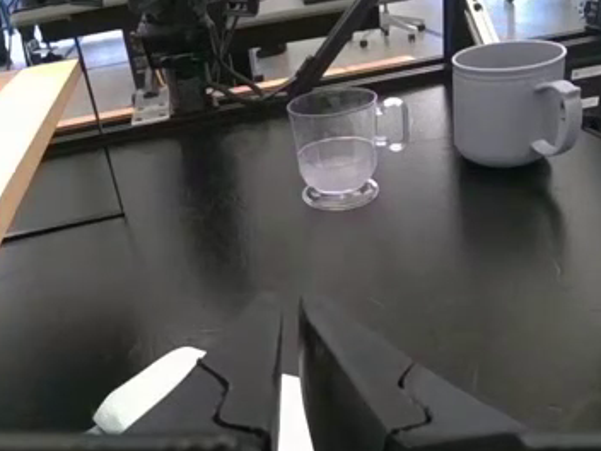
### Between the surface at <173, 294> and the surface at <439, 168>, which is at greater depth?
the surface at <439, 168>

### So is the surface at <164, 127> further from the camera than 1 m, would you say?
no

### Compute the depth of the surface at <149, 163> in camera coordinates. Measure in metres.
0.613 m

### From the camera, how far is the surface at <306, 275> (metres)?
0.389 m

### In this picture, how far from the camera is the surface at <197, 241> (metres)?
0.449 m

### Give me the depth of the surface at <169, 289>. Measure in metres.
0.393 m

